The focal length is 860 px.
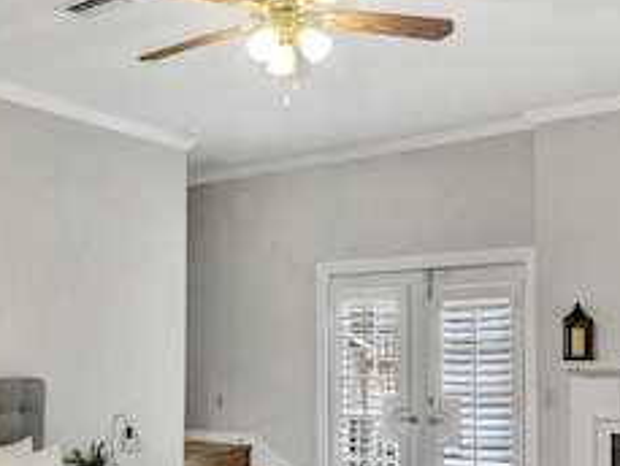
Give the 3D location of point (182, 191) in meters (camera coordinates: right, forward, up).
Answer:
(-0.92, 6.16, 0.29)

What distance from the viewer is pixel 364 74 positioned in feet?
16.6

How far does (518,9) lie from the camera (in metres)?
4.22

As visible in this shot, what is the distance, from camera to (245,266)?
286 inches

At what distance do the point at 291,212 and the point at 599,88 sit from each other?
2464 mm

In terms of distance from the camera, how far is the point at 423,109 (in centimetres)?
581

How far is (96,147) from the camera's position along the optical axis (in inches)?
214

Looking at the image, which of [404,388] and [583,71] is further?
[404,388]

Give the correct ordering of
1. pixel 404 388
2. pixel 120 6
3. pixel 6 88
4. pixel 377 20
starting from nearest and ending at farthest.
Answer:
pixel 377 20, pixel 120 6, pixel 6 88, pixel 404 388

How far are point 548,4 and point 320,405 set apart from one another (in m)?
3.57

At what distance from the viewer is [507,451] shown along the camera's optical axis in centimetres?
607

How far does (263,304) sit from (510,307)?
77.1 inches

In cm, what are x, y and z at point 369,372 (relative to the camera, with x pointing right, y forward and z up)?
(43, 666, -107)

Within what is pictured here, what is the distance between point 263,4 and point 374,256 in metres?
3.69

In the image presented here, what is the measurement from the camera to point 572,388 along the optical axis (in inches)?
222

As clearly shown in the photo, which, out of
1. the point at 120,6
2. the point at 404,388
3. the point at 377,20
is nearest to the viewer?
the point at 377,20

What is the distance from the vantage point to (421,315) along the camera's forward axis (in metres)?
6.54

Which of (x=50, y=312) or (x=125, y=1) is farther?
(x=50, y=312)

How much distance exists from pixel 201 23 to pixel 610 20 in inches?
73.0

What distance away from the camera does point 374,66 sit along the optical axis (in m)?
4.91

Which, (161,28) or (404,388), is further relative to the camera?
(404,388)

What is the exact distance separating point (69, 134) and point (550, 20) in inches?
106

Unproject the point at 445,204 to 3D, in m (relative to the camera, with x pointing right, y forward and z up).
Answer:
(0.91, 6.50, 0.17)
